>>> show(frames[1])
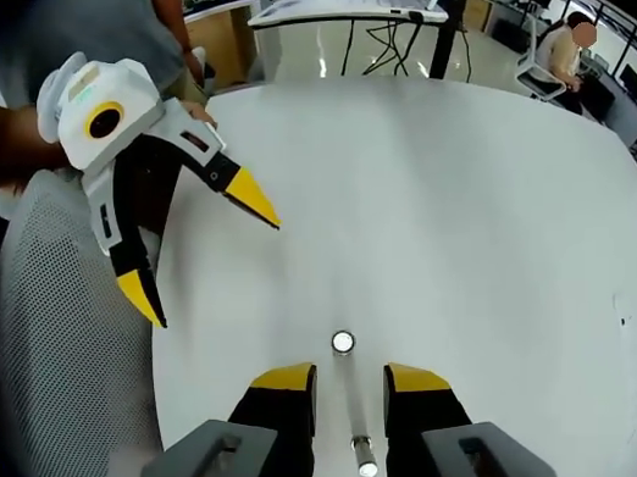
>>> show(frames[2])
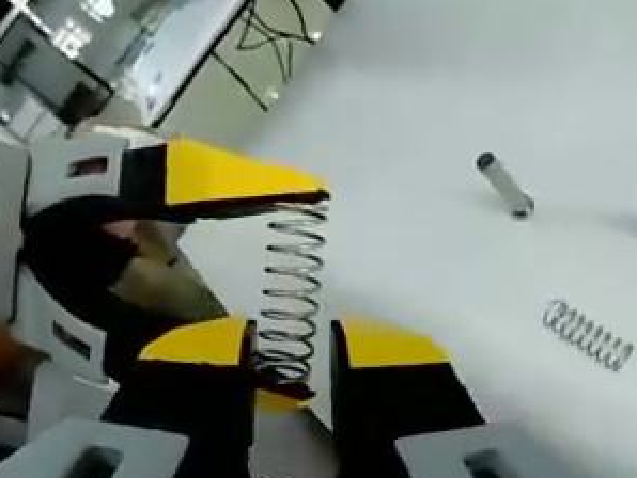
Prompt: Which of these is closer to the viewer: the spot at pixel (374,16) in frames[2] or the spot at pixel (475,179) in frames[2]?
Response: the spot at pixel (475,179) in frames[2]

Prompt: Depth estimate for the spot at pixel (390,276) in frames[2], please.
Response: approx. 320 mm

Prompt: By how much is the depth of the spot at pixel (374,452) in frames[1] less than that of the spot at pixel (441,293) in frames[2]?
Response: 134 mm

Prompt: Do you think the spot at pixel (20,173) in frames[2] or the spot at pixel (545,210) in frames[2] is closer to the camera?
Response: the spot at pixel (20,173) in frames[2]

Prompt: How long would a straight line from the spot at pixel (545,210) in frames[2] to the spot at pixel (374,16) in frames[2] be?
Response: approx. 381 mm

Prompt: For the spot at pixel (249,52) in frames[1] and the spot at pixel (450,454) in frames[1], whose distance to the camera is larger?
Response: the spot at pixel (249,52) in frames[1]

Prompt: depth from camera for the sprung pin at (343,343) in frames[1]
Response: approx. 143 mm

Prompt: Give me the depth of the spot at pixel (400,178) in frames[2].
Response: approx. 357 mm

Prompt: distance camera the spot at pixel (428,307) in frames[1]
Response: approx. 203 mm

